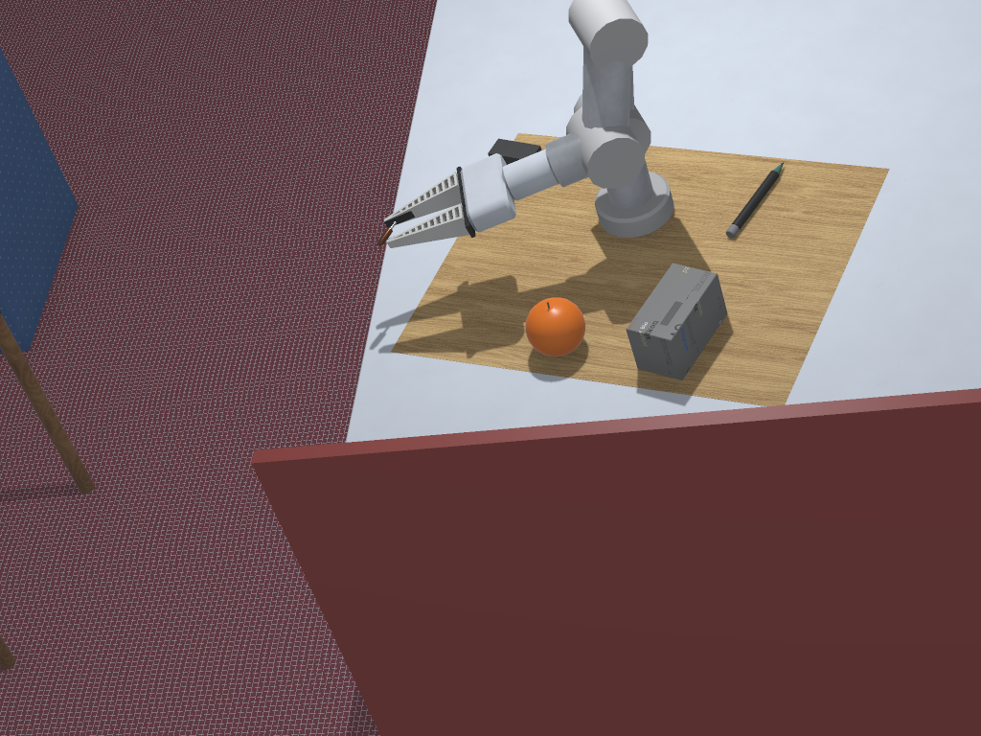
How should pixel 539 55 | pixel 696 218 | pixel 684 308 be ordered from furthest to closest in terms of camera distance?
pixel 539 55, pixel 696 218, pixel 684 308

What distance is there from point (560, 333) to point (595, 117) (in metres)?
0.275

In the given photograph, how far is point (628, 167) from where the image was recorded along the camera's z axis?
3.075m

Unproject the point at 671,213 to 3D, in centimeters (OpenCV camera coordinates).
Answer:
(24.0, -20.6, 323.7)

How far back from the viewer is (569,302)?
308.7 cm

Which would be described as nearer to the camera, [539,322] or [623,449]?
[623,449]

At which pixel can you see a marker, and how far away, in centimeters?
(754,202), 320.4 centimeters

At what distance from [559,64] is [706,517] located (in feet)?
3.225

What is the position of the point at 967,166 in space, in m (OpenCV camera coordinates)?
(0.621, -0.263, 3.169)

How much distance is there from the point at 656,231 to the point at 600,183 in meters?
0.180

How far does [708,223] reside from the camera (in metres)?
3.215

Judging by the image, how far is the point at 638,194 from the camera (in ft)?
10.514

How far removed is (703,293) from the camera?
302.0 cm

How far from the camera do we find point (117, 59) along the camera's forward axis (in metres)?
5.148

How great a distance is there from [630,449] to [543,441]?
97mm

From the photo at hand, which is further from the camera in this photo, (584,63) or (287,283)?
(287,283)

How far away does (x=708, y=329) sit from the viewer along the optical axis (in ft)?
10.017

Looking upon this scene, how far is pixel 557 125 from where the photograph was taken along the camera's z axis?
11.277ft
